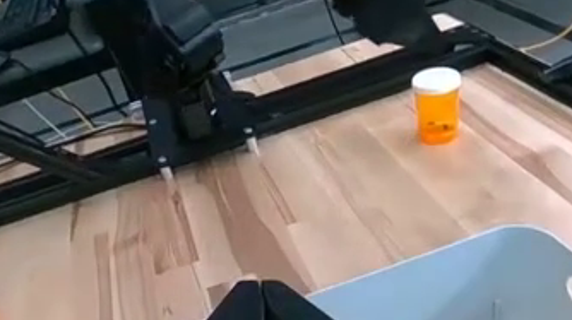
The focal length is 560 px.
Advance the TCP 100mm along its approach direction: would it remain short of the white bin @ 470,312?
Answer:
yes
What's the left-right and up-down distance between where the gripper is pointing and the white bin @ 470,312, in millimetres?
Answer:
162mm to the right, 141mm down
